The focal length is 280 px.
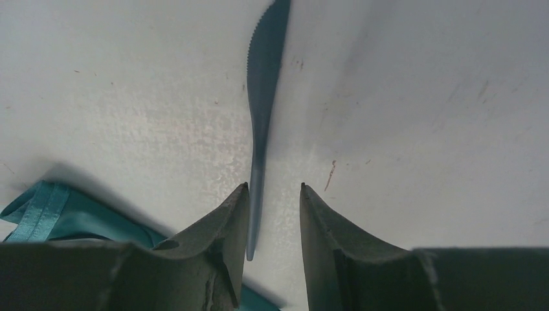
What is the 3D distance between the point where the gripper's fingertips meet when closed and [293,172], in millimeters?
20

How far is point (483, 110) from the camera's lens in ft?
0.425

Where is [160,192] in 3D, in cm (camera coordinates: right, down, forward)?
(-7.8, 2.5, 18.7)

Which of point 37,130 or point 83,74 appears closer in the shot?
point 83,74

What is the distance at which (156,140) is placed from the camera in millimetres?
156

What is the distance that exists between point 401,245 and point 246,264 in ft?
0.421

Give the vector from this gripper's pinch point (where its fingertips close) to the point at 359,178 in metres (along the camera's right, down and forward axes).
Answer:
(0.050, -0.003, 0.015)

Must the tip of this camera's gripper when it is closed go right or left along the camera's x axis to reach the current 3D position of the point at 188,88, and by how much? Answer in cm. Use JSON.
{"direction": "left", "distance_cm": 4.0}

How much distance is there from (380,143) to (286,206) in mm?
75

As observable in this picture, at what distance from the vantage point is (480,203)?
0.172 meters

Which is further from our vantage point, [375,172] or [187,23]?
[375,172]

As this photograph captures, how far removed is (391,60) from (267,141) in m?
0.071

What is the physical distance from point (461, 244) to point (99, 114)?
9.88 inches

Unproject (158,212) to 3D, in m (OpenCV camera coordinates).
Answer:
(-0.086, 0.042, 0.202)

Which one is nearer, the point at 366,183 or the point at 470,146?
the point at 470,146

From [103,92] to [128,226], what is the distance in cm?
10.8

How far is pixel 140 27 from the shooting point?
0.115 metres

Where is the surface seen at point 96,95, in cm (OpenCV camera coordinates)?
(-9.1, -3.0, 13.9)

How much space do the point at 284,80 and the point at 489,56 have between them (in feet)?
0.279

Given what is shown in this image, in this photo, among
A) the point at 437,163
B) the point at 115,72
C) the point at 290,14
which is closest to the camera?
the point at 290,14

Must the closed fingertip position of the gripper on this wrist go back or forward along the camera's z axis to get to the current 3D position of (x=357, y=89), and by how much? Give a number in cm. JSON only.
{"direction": "back", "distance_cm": 2.3}

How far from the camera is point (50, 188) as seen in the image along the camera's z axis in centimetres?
17.5

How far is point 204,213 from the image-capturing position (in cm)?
19.9

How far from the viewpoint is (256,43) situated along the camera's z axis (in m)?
0.116

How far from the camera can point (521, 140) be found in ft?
0.455

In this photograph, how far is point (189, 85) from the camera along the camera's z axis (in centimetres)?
13.2

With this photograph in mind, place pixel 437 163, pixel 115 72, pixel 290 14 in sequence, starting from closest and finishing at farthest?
pixel 290 14, pixel 115 72, pixel 437 163
